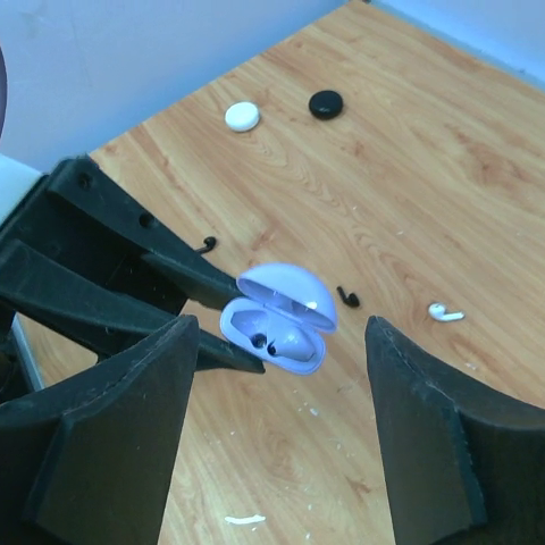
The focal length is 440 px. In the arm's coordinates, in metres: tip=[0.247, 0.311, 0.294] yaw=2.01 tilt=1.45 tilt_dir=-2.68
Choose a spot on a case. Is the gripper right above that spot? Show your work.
Case: at (277, 324)
Where the gripper would land: (301, 376)
Gap right in the image: about -0.009 m
Gap up in the image: about 0.021 m
Image right, in the arm's axes = (cos(yaw), sin(yaw)) = (cos(2.01), sin(2.01)) = (-0.425, 0.905)
Image up, in the arm's axes = (-sin(yaw), cos(yaw)) = (-0.905, -0.425)
Move = gap right * image right + gap up * image up = -0.009 * (-0.425, 0.905) + 0.021 * (-0.905, -0.425) = (-0.015, -0.017) m
Goal = tip + move = (0.247, 0.311) + (-0.015, -0.017) = (0.232, 0.294) m
Length of the move = sqrt((-0.015)^2 + (-0.017)^2) = 0.023 m
Lined up (within 0.02 m)? 0.023 >= 0.02, so no
